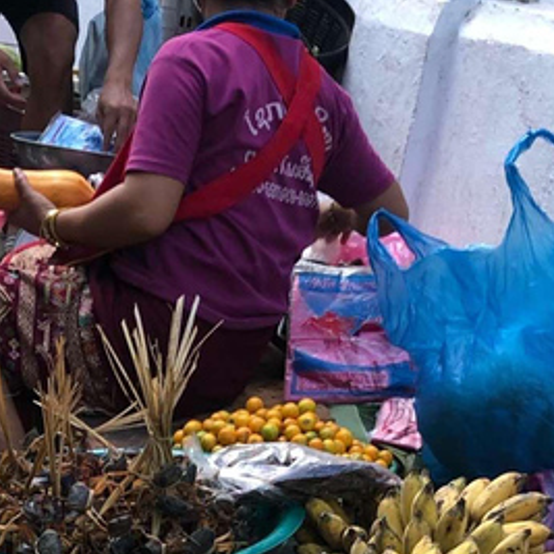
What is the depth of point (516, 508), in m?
2.975
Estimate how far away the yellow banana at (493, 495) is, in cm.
299.2
